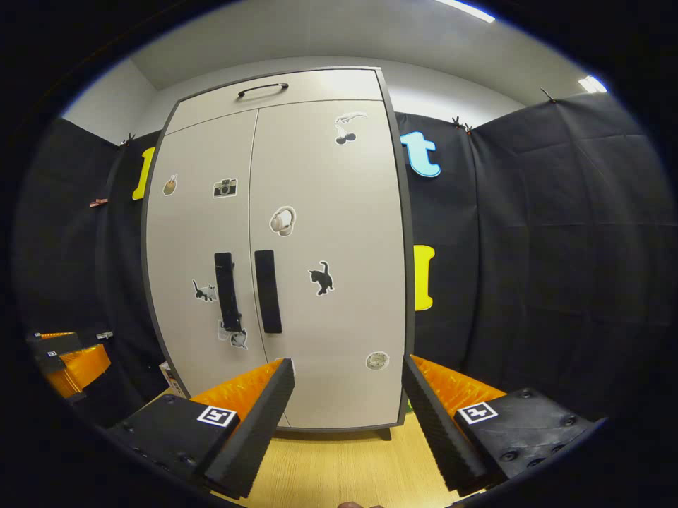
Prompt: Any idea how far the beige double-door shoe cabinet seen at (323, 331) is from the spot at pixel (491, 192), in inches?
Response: 37.4 inches

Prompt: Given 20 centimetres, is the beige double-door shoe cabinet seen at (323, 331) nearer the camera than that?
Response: no

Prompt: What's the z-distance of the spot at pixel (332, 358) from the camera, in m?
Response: 0.365 metres

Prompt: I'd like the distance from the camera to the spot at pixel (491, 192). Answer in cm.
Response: 80.2 centimetres

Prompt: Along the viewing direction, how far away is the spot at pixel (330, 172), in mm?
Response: 359 millimetres

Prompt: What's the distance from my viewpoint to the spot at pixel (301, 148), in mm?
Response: 358 millimetres

